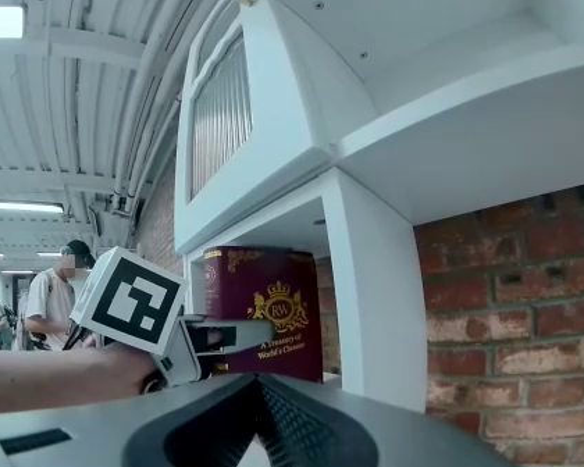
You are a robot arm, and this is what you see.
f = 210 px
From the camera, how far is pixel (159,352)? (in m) 0.117 m.
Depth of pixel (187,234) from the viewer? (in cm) 28.2 cm.
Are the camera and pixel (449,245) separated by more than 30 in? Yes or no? No.
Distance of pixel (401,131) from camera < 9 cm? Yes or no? No.
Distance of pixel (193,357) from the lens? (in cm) 13.8 cm.
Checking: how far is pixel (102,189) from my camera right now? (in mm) 2208 mm.
